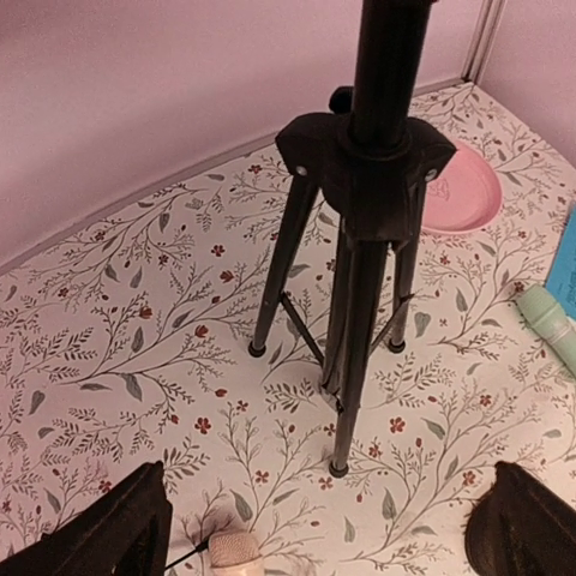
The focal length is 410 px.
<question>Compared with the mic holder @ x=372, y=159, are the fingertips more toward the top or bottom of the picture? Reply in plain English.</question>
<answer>The fingertips are closer to the bottom edge than the mic holder @ x=372, y=159.</answer>
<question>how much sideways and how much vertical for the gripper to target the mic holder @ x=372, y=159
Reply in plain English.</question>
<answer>The alignment correction needed for the mic holder in the end effector's frame is 14 millimeters to the right and 67 millimeters up.</answer>
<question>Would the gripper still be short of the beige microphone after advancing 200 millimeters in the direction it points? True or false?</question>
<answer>false</answer>
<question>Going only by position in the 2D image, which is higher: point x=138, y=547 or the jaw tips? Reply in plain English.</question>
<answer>The jaw tips are higher in the 2D image.</answer>
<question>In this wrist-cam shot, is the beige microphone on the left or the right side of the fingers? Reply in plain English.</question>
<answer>In this image, the beige microphone sits on the gripper's left.</answer>
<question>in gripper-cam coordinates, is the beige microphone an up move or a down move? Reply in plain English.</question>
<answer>For pointing at the beige microphone, the required shift in the wrist image is down.</answer>
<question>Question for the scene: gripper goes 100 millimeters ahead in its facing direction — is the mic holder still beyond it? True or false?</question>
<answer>false</answer>
